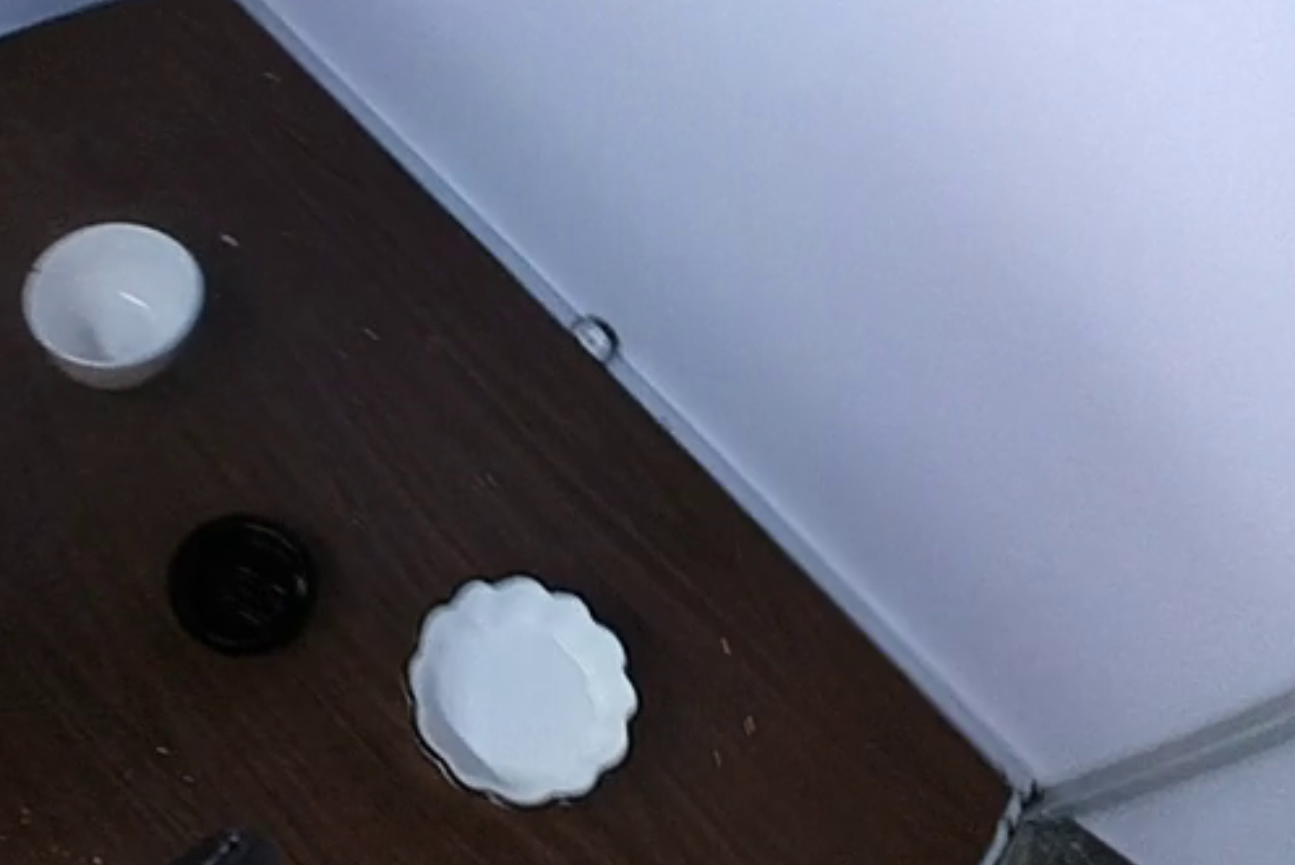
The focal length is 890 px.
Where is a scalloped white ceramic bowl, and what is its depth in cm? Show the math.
Pixel: (526, 699)
Endpoints: (436, 608), (602, 775)
Apparent size = √((602 − 436)² + (775 − 608)²) = 235 px
Physical size ≈ 13.6 cm
Distance = focal length × physical size / apparent size = 890 × 13.6 / 235 = 51.5 cm
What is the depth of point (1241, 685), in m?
0.50
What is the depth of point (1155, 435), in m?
0.47
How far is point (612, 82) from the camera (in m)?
0.60
